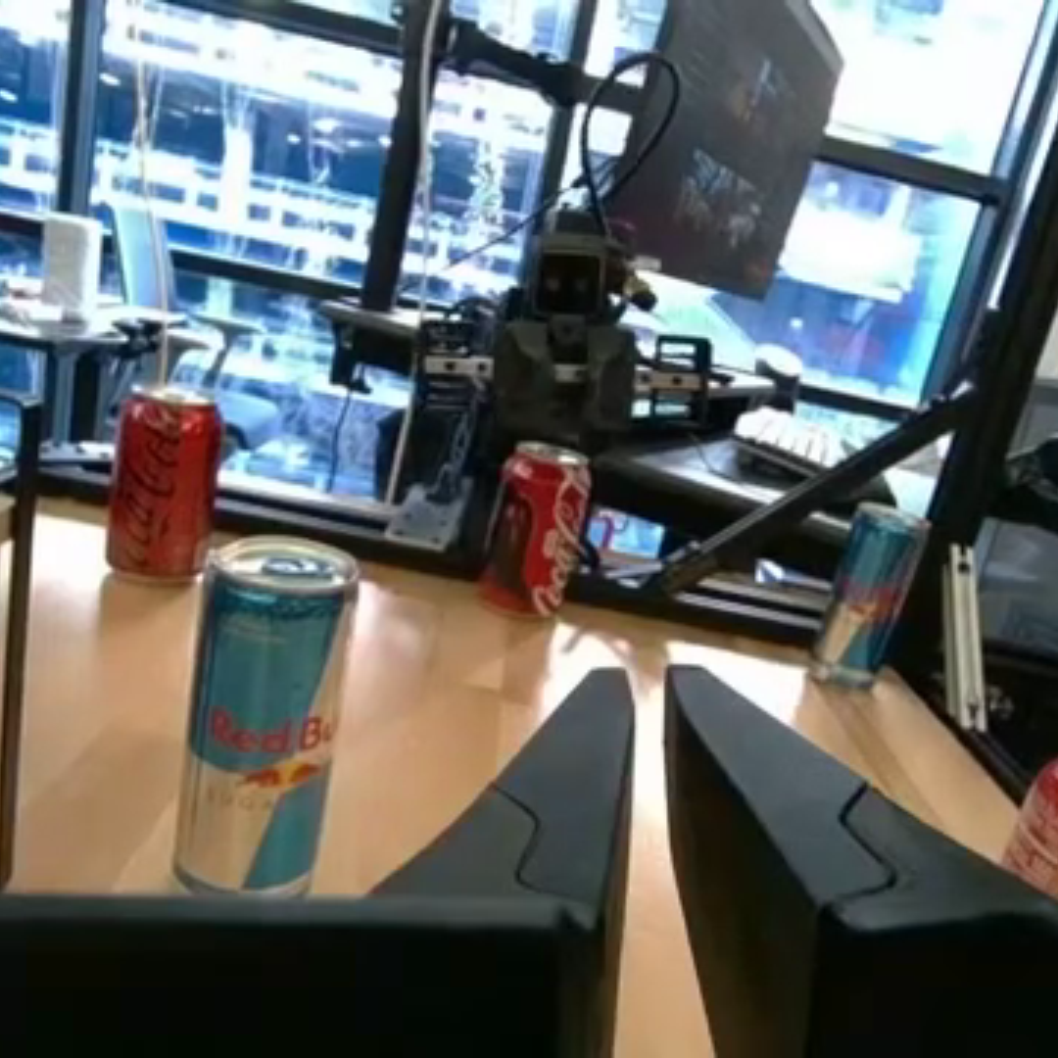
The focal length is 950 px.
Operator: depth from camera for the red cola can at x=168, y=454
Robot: The depth of the red cola can at x=168, y=454 is 0.612 metres.
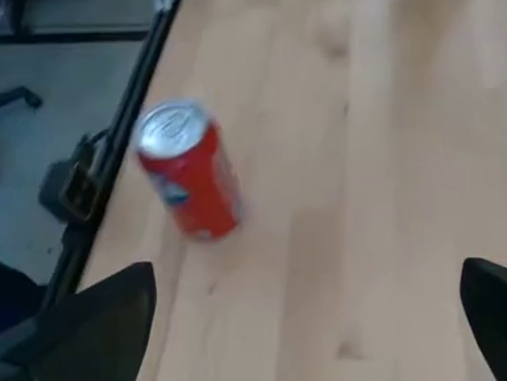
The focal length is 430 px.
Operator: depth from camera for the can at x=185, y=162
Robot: The depth of the can at x=185, y=162 is 0.298 metres.
